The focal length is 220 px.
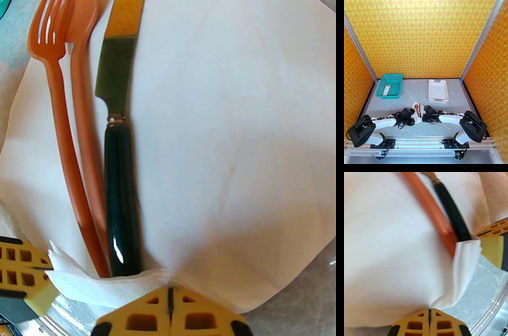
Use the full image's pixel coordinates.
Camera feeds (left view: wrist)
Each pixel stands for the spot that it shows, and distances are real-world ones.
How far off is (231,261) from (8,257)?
14.0cm

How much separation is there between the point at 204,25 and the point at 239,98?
0.102 feet

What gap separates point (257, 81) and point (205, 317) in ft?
0.27

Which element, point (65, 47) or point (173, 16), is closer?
point (173, 16)

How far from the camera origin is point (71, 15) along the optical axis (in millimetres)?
87

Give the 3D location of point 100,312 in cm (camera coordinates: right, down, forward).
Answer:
(-4.7, 10.0, 12.2)

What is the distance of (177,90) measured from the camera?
0.07 metres

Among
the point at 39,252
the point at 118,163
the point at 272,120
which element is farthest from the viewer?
the point at 39,252

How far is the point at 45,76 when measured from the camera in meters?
0.11

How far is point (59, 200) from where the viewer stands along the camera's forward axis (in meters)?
0.12

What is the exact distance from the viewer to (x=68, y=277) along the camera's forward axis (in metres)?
0.08

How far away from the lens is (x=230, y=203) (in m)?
0.07

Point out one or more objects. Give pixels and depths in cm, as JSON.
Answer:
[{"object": "paper napkin", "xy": [232, 130], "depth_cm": 6.8}]

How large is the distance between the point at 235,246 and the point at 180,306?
0.099ft

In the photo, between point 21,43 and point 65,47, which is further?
point 21,43

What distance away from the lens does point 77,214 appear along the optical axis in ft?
0.32

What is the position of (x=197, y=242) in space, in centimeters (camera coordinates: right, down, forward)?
(1.1, 2.8, 7.9)

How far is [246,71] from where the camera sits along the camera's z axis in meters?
0.06
